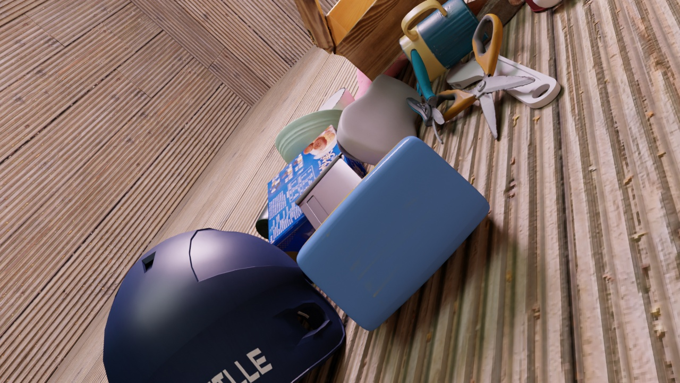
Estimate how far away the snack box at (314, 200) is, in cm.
74.8
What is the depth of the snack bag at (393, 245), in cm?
50.3
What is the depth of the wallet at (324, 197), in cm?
61.2
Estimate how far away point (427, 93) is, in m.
0.68
